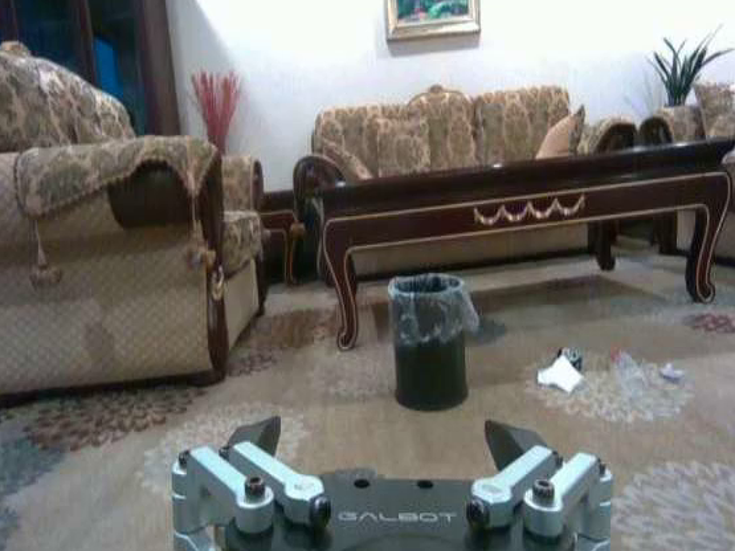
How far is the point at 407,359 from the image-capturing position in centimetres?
121.9

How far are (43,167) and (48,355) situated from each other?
1.643ft

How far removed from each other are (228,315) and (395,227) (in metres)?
0.724

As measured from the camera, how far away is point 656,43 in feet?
11.912

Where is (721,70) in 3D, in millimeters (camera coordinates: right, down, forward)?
(2987, -1295, 3669)

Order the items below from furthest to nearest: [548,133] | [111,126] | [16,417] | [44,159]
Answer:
[548,133] > [111,126] > [16,417] > [44,159]

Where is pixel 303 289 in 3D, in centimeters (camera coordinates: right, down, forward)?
(-42.2, 6.6, 280.8)

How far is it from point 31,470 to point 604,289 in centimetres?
232.5

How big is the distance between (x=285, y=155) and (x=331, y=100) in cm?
51.9

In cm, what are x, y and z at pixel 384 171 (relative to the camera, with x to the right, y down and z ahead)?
(11.9, -56.4, 309.7)

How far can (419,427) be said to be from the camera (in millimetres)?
1141

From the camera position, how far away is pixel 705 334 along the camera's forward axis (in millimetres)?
1499

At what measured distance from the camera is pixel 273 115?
3.569 meters

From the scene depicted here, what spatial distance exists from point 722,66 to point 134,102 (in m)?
4.775

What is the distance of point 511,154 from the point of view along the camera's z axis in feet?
10.740

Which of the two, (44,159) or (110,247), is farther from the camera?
(110,247)

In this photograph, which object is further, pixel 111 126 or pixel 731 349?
pixel 111 126

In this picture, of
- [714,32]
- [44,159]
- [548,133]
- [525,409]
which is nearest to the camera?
[525,409]

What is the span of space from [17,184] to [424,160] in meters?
2.416

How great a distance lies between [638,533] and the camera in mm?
739

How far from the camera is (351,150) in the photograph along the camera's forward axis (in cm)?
331.6

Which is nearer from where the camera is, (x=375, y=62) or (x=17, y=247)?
(x=17, y=247)

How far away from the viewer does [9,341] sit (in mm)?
1461
